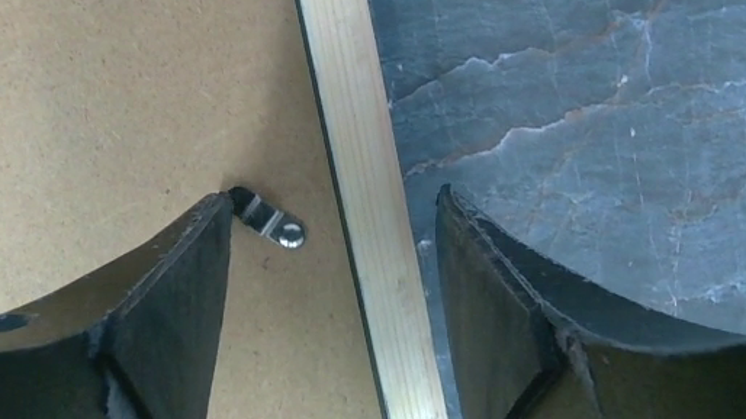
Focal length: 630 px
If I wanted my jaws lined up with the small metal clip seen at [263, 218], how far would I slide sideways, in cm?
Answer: left: 1.8 centimetres
